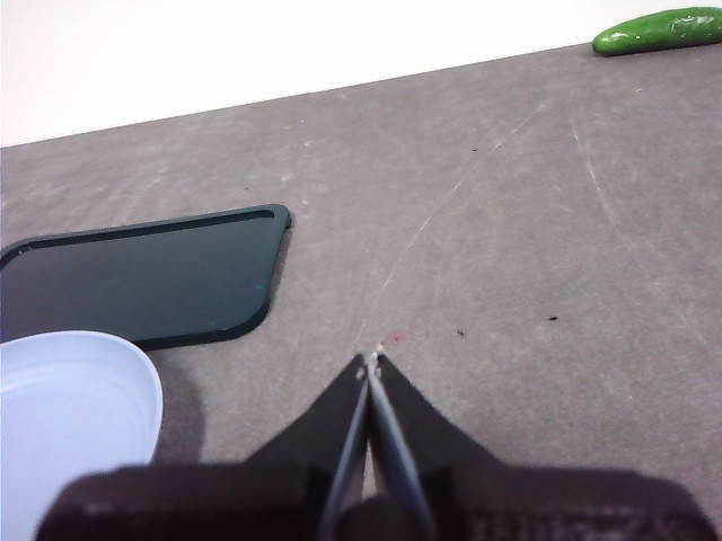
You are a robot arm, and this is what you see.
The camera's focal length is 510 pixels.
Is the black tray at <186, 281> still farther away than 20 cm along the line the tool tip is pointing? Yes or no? Yes
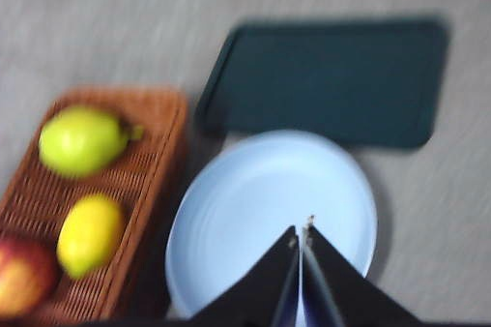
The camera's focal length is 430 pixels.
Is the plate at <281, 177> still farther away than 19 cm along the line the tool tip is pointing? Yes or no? Yes
